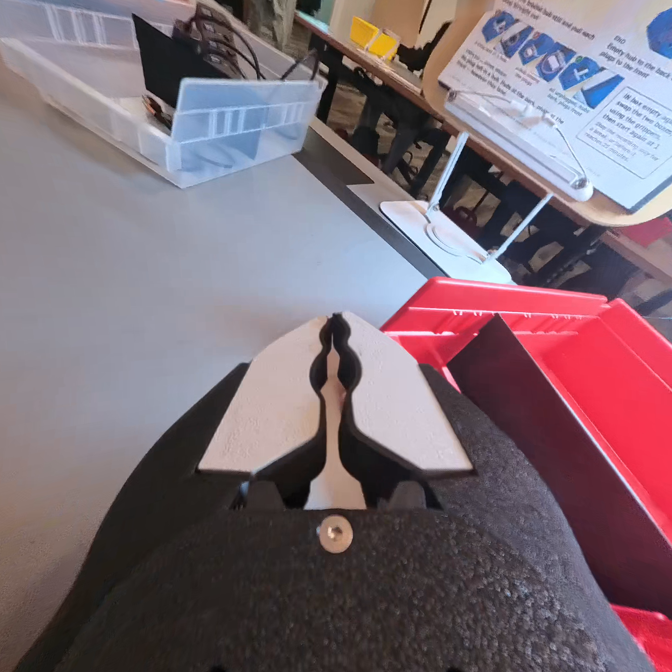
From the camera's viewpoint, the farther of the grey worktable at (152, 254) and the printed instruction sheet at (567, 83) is the printed instruction sheet.
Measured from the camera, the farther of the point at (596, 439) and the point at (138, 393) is the point at (596, 439).
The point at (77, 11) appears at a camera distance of 29.7 centimetres.
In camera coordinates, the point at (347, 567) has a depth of 4.5 centimetres.
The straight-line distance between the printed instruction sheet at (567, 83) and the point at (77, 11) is 53.1 centimetres.
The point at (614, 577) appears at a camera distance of 17.0 centimetres.
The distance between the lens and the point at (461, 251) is 46.8 centimetres.
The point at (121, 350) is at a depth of 18.8 centimetres.
